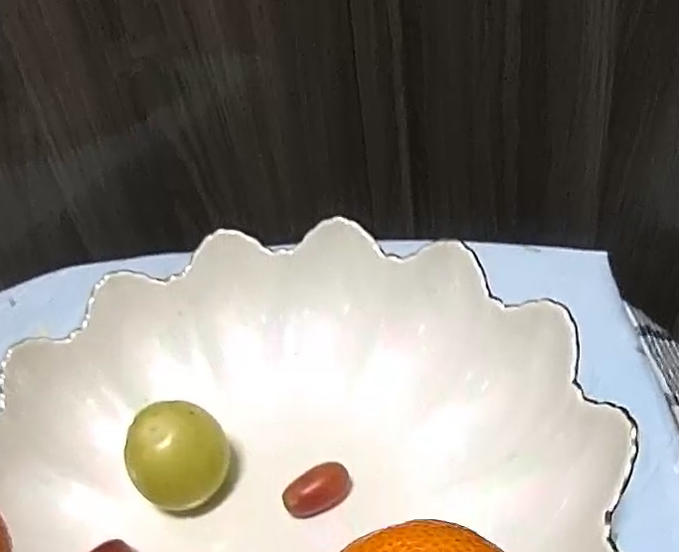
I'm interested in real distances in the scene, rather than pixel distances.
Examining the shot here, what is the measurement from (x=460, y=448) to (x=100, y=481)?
175 millimetres

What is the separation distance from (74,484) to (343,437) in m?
0.137

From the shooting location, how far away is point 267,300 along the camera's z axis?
31.6 centimetres

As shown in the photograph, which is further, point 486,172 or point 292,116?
point 292,116

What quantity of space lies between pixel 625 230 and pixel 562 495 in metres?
0.244

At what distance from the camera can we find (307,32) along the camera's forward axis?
0.531 metres

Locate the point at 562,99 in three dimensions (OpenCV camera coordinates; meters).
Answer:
(0.147, -0.129, 0.396)

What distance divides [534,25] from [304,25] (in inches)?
8.51

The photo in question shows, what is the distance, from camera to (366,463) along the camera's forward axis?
0.871 feet

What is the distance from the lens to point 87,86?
0.466m

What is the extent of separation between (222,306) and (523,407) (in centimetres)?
16.3

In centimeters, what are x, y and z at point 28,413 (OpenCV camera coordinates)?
(-15.4, 5.8, 26.8)

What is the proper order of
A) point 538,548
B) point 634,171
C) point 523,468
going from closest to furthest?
1. point 538,548
2. point 523,468
3. point 634,171

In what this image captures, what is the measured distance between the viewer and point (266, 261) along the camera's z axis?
1.039 ft

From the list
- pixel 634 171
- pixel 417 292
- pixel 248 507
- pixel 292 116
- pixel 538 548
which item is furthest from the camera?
pixel 292 116

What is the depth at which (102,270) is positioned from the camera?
44.9 centimetres

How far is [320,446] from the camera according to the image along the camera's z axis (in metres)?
0.277

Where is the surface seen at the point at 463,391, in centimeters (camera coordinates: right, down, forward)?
(5.5, 5.0, 26.3)

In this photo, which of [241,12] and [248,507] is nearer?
[248,507]

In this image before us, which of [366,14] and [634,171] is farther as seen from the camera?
[366,14]

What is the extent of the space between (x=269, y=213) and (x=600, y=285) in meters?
0.358

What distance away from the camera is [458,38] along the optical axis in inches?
19.01

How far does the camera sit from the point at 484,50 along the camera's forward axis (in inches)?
17.91
